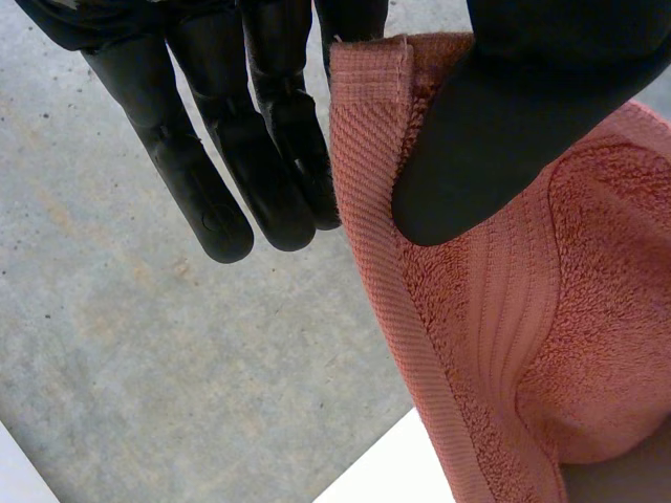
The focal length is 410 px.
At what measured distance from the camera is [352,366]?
0.667 m

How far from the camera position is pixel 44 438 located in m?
0.583

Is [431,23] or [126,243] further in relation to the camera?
[431,23]

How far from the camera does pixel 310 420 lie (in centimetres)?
64.2

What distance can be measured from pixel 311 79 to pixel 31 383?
662 mm

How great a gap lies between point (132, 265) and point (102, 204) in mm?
111

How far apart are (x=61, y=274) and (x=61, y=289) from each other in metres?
0.024

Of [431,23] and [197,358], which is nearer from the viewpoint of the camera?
[197,358]

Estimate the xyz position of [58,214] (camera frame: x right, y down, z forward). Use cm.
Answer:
(-43.5, -6.4, 63.8)

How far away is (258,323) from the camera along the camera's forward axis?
65.6cm

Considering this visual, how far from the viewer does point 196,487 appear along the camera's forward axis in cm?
60.1

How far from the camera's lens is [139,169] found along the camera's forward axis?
2.198 feet

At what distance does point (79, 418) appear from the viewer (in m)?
0.594

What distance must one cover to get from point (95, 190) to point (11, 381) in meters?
0.307

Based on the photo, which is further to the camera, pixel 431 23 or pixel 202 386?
pixel 431 23

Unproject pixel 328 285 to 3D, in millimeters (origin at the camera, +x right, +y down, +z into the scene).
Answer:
(-13, 51, 684)

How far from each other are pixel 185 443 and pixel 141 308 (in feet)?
0.703

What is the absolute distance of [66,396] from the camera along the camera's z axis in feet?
1.957

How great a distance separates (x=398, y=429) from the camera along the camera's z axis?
24.87 inches

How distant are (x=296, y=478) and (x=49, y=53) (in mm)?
797

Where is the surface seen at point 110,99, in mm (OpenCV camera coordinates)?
(-378, -262, 683)
